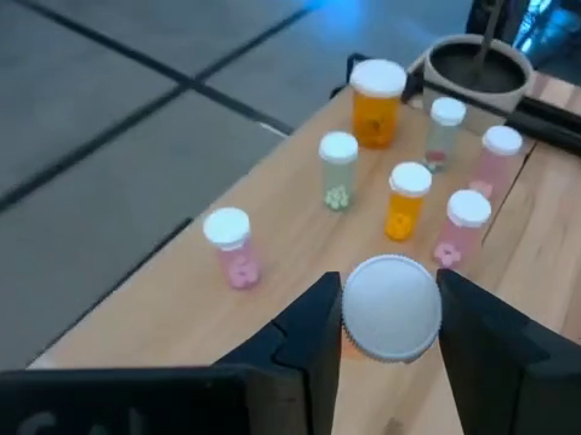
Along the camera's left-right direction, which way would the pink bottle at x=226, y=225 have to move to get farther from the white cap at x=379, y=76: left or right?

Left

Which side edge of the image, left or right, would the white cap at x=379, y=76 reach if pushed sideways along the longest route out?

Left

